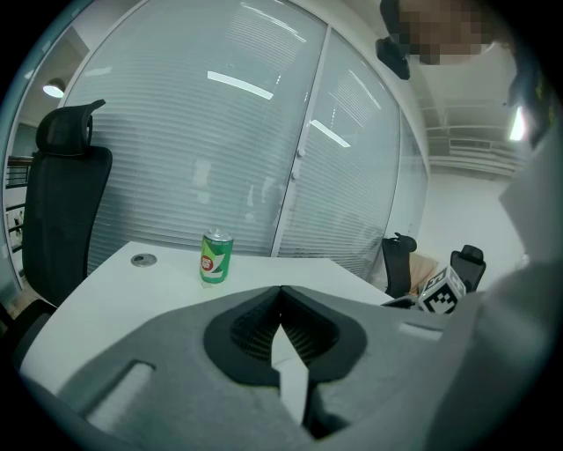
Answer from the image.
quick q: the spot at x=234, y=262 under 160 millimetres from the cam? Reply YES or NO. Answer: NO.
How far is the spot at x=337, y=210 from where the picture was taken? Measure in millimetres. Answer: 688 millimetres.
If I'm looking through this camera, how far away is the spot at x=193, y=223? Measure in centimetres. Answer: 41 centimetres.
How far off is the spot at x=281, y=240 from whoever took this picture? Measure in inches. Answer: 22 inches.
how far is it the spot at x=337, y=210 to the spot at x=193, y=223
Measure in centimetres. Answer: 67 centimetres.
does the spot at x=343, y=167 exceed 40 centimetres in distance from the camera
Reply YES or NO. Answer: YES.
